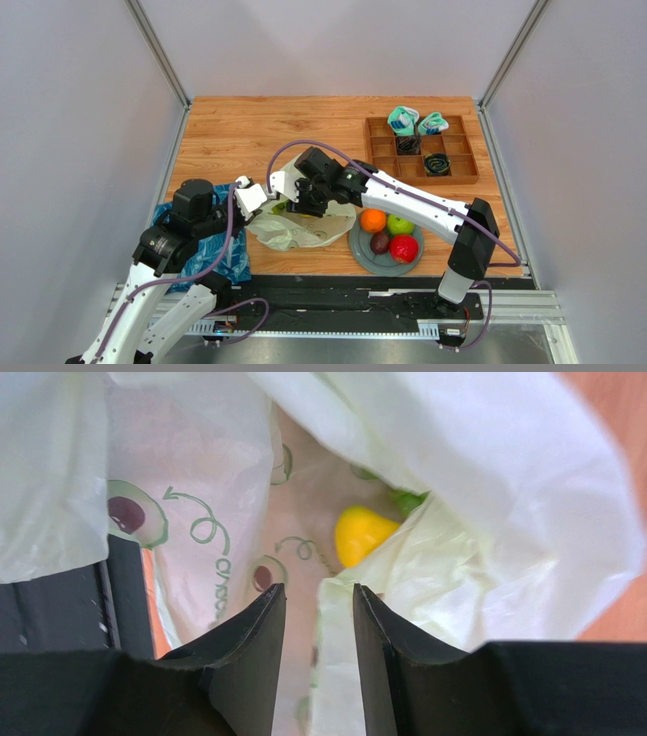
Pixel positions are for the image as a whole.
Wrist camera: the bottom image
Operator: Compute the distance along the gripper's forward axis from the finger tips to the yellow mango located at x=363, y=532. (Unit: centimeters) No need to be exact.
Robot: 12 cm
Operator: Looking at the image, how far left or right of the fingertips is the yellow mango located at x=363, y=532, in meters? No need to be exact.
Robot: 0.04 m right
